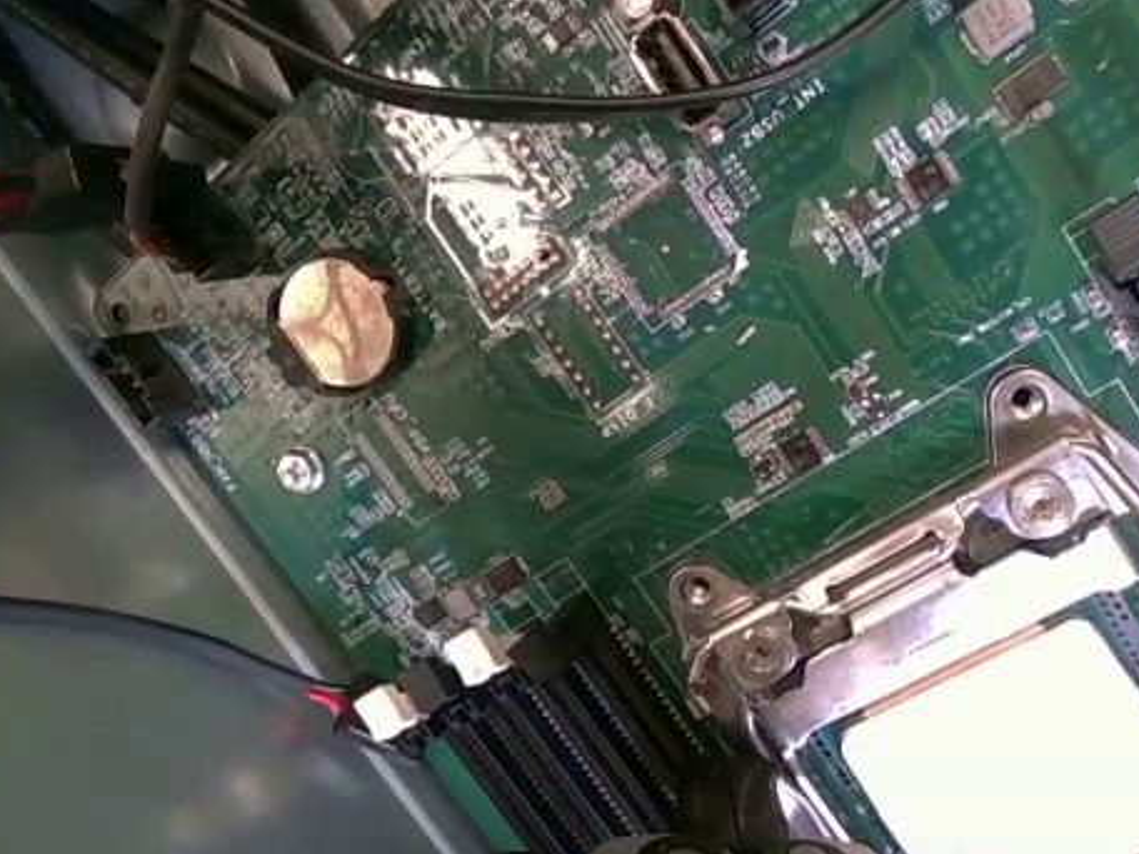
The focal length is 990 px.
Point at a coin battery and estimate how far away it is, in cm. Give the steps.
Pixel: (338, 325)
Edges: (303, 263), (386, 375)
Span in the image = √((386 - 303)² + (375 - 263)²) = 139 px
Physical span ≈ 2.1 cm
Distance from the camera = focal length × physical span / span in the image = 990 × 2.1 / 139 = 15.0 cm
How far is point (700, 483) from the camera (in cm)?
15.2
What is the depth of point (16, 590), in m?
0.134
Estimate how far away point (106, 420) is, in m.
0.163
